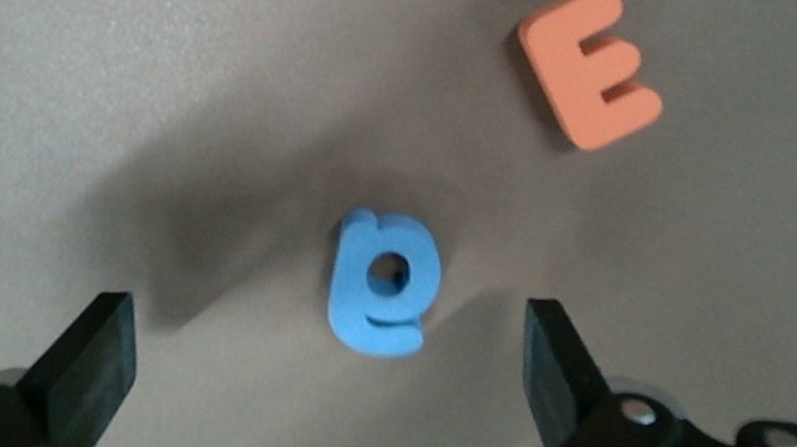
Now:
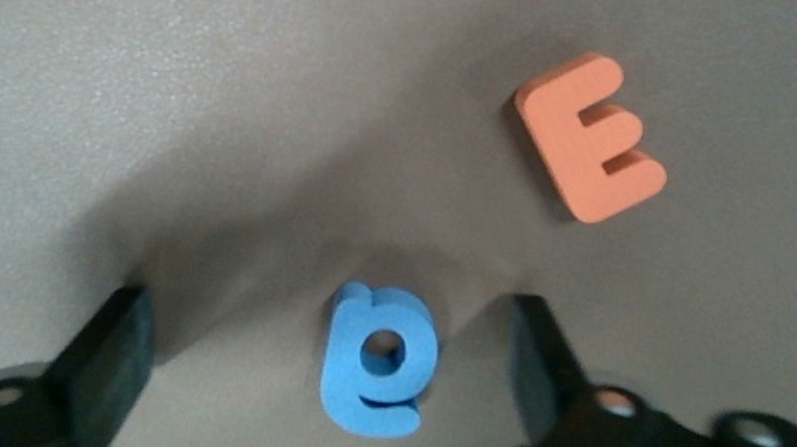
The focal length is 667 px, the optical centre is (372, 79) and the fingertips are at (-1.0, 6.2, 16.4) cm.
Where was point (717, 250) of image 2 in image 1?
[709, 179]
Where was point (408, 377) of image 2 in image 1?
[413, 298]
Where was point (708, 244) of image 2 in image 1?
[701, 172]
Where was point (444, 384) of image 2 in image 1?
[446, 306]
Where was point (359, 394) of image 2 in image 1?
[365, 315]
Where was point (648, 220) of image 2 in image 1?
[644, 148]
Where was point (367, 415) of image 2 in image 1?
[373, 334]
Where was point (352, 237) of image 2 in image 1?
[359, 165]
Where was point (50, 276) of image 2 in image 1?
[64, 224]
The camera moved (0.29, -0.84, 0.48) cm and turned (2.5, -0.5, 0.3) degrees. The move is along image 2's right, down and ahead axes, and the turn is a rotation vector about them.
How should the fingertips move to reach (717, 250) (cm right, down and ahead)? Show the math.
Same point in image 1: (709, 179)
Lens distortion: small
Corrected for the turn = (709, 179) rotated by (-2.5, 0.5, -0.3) degrees = (720, 208)
Parallax in y = 208 - 250 = -42 px
Pixels from centre = 208 - 79 = 129 px
Depth = (focal length * move down - pixels from centre * move ahead) / parallax = (667 * (-0.84) - 129 * 0.48) / (-42) = (-560.28 - 61.92) / (-42) = -622.2 / (-42) = 14.8 cm
Right of the camera = (x - centre x) * depth / focal length = (717 - 372) * 14.8 / 667 = 7.7 cm
Down from the camera = (y - centre y) * depth / focal length = (250 - 79) * 14.8 / 667 = 3.8 cm
Offset = (right, down, depth) - fingertips = (7.7, 3.8, 14.8) - (-1.0, 6.2, 16.4) = (8.7, -2.4, -1.6) cm
Between the fingers? no
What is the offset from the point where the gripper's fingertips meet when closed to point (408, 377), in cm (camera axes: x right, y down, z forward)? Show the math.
Same point in image 1: (413, 298)
Lens distortion: small
Corrected for the turn = (413, 298) rotated by (-2.5, 0.5, -0.3) degrees = (421, 331)
Parallax in y = 331 - 377 = -46 px
Pixels from centre = 331 - 79 = 252 px
Depth = (focal length * move down - pixels from centre * move ahead) / parallax = (667 * (-0.84) - 252 * 0.48) / (-46) = (-560.28 - 120.96) / (-46) = -681.24 / (-46) = 14.8 cm
Right of the camera = (x - centre x) * depth / focal length = (408 - 372) * 14.8 / 667 = 0.8 cm
Down from the camera = (y - centre y) * depth / focal length = (377 - 79) * 14.8 / 667 = 6.6 cm
Offset = (right, down, depth) - fingertips = (0.8, 6.6, 14.8) - (-1.0, 6.2, 16.4) = (1.8, 0.4, -1.6) cm
Between the fingers? yes
